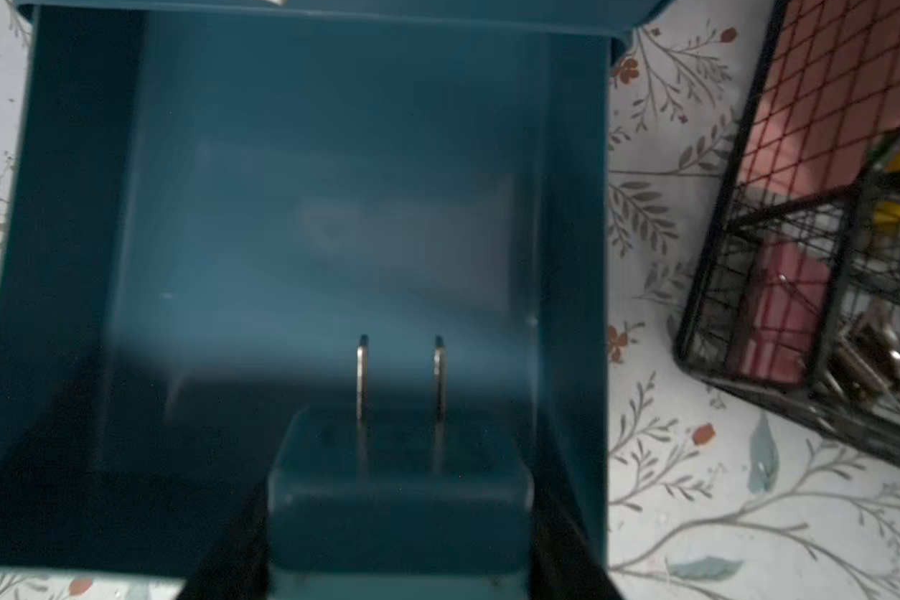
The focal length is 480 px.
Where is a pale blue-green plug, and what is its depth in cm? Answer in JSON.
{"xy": [394, 558], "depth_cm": 7.1}
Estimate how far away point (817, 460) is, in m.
0.19
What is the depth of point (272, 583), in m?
0.07
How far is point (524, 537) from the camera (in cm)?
7.3
